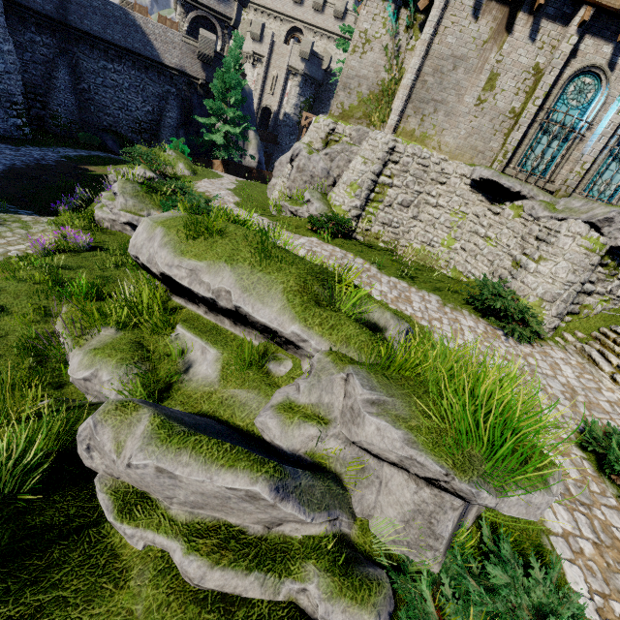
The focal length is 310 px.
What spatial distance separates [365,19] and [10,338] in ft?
61.0

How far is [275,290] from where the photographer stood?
5.02 metres

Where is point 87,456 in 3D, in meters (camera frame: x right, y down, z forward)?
(-2.27, 1.50, 3.16)

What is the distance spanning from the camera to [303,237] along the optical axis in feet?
38.5

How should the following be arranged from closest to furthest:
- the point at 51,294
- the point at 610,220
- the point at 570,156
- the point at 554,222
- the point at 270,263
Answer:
the point at 270,263 < the point at 51,294 < the point at 610,220 < the point at 554,222 < the point at 570,156

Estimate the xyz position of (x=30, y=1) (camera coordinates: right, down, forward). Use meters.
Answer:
(-19.83, -21.90, 22.00)

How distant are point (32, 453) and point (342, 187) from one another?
13.5 metres

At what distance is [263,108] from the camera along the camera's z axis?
46.6m

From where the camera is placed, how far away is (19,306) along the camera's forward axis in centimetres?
747

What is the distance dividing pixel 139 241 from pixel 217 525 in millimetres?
6875

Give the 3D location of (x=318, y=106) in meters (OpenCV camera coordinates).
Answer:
(1.25, -30.86, 46.91)

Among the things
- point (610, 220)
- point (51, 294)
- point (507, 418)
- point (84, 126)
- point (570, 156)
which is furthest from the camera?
point (84, 126)

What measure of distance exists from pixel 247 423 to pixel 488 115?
1517cm

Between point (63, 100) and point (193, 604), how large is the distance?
36.2m

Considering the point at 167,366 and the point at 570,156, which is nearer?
the point at 167,366

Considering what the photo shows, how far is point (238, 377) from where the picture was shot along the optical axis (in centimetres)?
506

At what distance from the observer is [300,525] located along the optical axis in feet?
9.97

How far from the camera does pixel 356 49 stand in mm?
15031

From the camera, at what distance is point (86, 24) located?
24.4 meters

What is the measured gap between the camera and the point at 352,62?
15.3 metres

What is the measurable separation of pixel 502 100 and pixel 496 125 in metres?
0.88

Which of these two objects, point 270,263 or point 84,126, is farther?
point 84,126

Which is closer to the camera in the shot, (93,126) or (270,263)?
(270,263)
